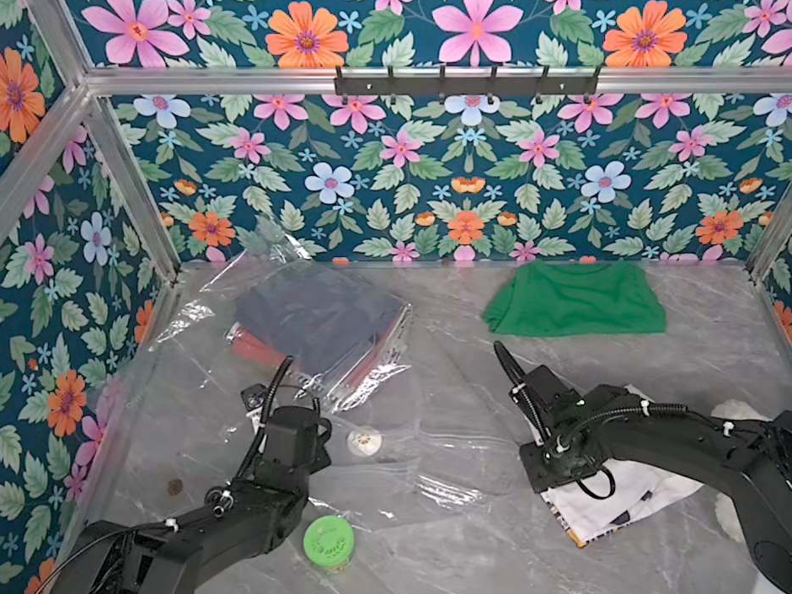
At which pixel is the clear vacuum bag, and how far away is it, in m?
(439, 446), 0.903 m
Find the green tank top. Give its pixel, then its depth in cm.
(540, 304), 113.1 cm
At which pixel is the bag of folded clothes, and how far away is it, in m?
(341, 329), 1.024 m
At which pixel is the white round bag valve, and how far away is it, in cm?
(363, 442), 96.4 cm
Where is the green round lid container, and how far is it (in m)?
(329, 538), 0.836 m
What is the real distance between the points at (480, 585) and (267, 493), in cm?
34.0
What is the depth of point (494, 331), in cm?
111.2
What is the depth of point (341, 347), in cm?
99.0
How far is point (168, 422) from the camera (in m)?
1.003
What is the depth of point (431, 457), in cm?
97.1
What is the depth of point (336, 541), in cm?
83.4
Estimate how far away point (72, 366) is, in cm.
96.3
